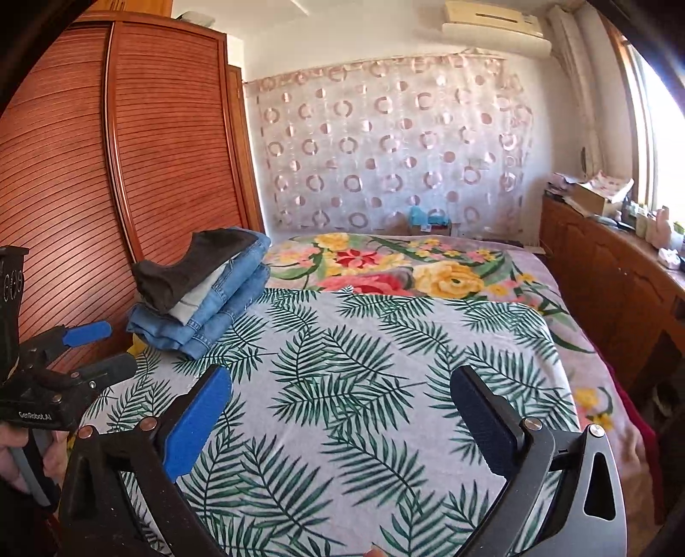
the surface at column 324, row 77 to the surface at column 192, row 359 straight line (cm): 212.8
the leaf-print cover near column 364, row 386 depth from viewpoint (cm): 32.5
